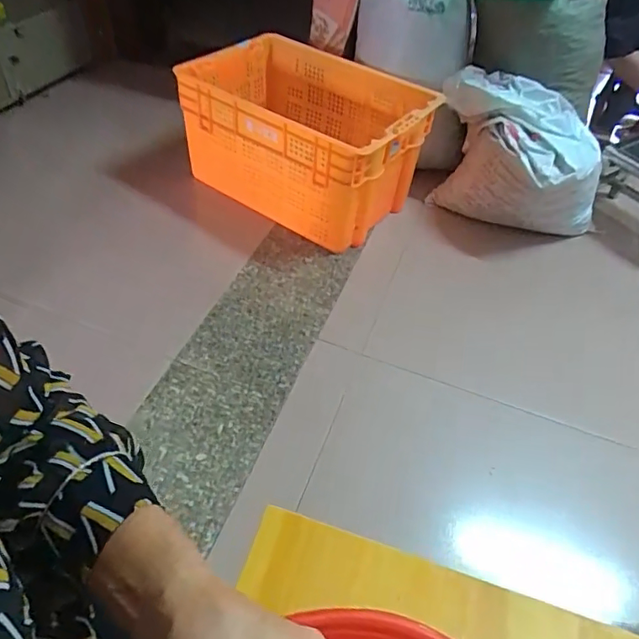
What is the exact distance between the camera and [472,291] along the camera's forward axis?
5.346 feet

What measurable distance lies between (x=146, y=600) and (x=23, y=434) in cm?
13.0

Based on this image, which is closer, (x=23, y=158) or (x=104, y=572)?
(x=104, y=572)

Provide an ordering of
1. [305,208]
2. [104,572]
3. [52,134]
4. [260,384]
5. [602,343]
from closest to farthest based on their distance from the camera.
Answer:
1. [104,572]
2. [260,384]
3. [305,208]
4. [602,343]
5. [52,134]

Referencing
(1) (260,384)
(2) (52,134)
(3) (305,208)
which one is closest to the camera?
(1) (260,384)

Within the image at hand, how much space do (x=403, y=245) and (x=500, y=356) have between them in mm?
481

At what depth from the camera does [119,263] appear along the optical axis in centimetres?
181.2

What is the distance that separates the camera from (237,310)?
3.982ft

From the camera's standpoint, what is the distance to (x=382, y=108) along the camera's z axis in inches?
56.45

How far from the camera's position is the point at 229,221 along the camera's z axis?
5.343ft

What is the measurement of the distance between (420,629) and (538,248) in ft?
4.56

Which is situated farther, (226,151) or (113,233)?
(113,233)

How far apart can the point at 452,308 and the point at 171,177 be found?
100.9 cm

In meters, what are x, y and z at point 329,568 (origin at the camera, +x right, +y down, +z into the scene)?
(0.007, 0.170, 0.368)

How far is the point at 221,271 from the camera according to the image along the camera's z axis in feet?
5.65

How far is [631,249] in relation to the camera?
1643mm

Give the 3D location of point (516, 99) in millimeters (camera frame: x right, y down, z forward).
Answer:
(536, -598, 1390)

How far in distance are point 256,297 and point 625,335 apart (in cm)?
110.6

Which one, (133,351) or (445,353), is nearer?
(445,353)

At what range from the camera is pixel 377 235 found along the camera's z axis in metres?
1.61

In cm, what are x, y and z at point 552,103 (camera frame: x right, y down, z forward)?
(66.4, -61.4, 145.5)

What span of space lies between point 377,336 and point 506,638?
143.6cm

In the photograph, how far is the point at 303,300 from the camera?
49.23 inches
